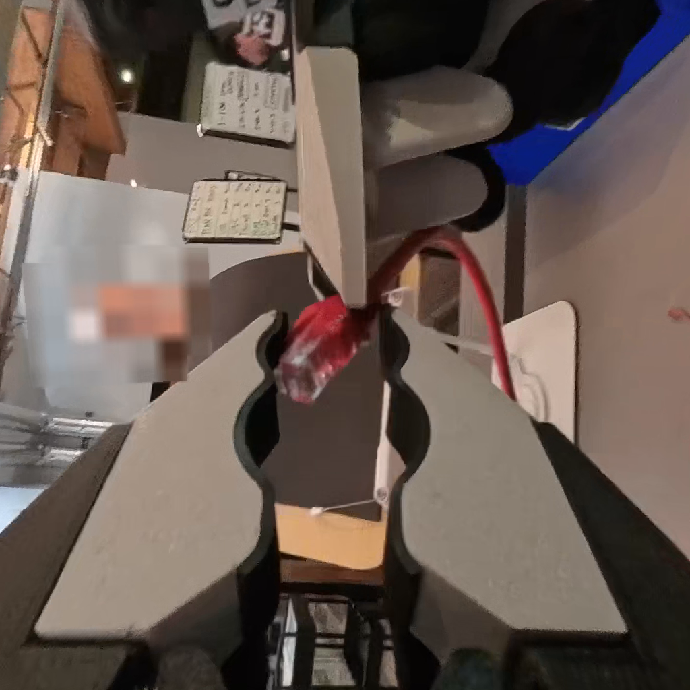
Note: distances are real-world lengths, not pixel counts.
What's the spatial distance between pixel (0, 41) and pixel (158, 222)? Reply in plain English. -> That's roughly 175.1 centimetres.
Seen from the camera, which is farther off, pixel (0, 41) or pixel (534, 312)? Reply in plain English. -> I think pixel (0, 41).
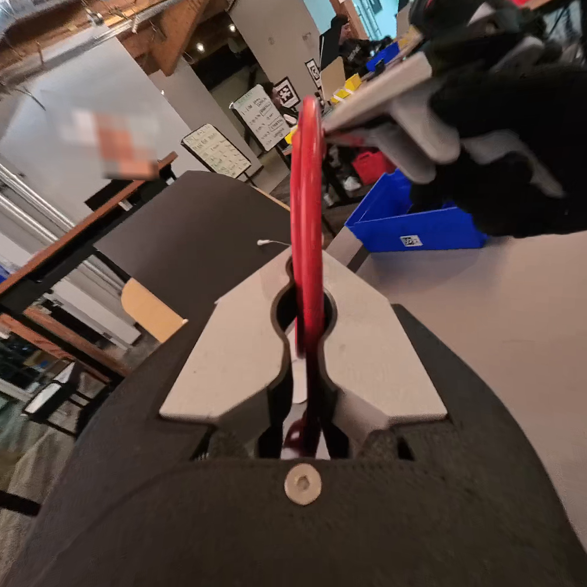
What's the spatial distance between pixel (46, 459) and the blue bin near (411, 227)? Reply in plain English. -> That's roughly 390.1 centimetres.
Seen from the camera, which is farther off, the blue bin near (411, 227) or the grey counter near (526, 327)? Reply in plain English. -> I think the blue bin.
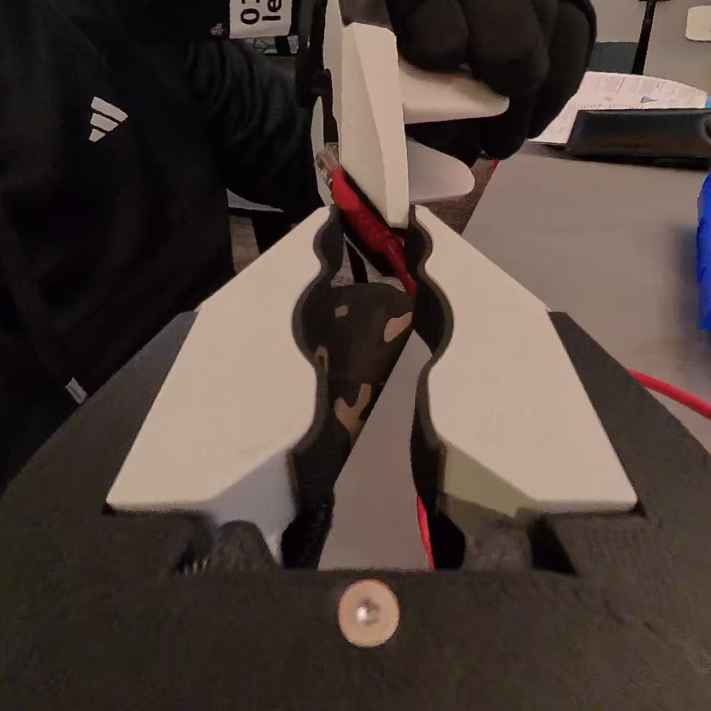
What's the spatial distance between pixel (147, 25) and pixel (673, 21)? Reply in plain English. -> That's roughly 126.3 centimetres.
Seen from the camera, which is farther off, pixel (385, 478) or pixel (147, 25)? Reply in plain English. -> I think pixel (385, 478).
